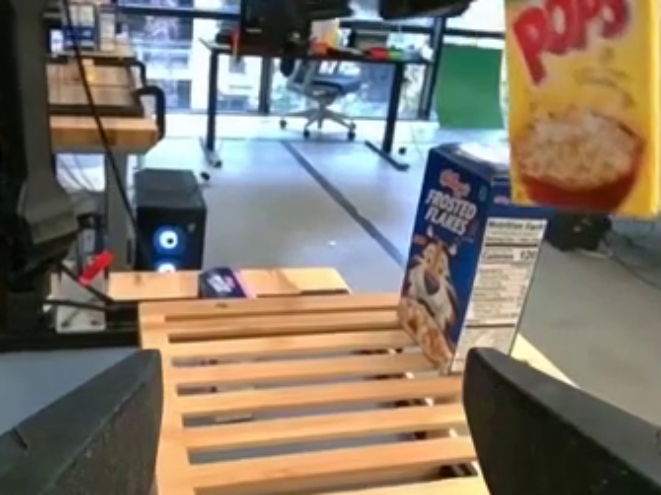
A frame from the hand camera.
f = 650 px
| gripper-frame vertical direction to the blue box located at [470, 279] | down |
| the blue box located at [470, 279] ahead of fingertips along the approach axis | 24.0 cm |
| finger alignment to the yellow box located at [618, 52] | right: 11.1 cm; up: 5.0 cm |
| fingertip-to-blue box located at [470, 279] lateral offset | right: 10.2 cm |
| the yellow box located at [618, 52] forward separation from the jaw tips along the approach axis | 13.9 cm |
